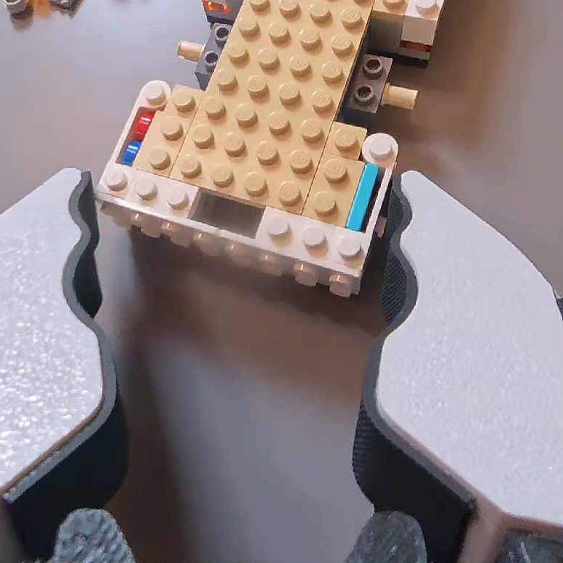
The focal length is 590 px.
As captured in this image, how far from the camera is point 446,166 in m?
0.151

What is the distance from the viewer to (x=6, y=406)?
0.073 m

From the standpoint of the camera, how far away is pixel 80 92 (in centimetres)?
16.3

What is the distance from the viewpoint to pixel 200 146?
13.3 cm

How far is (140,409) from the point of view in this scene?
143 millimetres

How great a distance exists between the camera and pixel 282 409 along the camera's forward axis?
141mm

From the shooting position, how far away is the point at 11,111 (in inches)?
6.45
